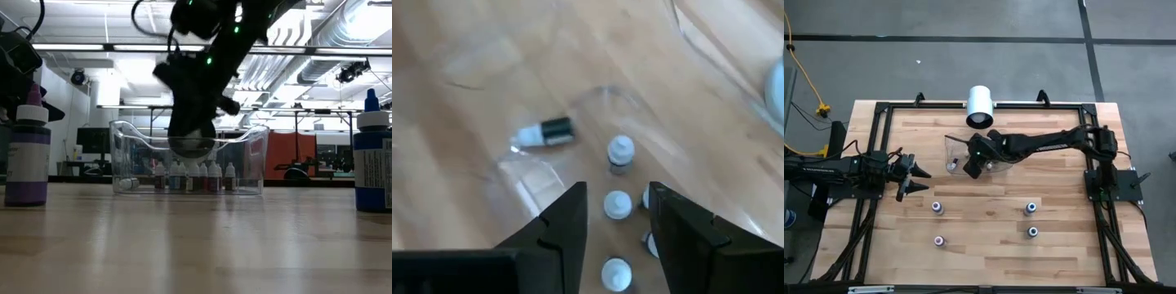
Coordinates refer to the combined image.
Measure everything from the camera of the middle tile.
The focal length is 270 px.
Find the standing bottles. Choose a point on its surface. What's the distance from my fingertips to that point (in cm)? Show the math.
Where the fingertips would meet: pixel (621, 192), depth ~ 10.9 cm
Standing bottles: pixel (620, 152), depth ~ 17.7 cm
Ahead = object depth - fingertip depth = 17.7 - 10.9 = 6.8 cm
Right of the fingertips ~ 0.6 cm
Down from the fingertips ~ -1.4 cm
Total distance = sqrt(ahead**2 + right**2 + down**2) = sqrt(6.8**2 + 0.6**2 + (-1.4)**2) = 7.0 cm
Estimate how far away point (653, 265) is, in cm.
19.4
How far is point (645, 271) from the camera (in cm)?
19.2
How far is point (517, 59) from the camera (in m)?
0.25
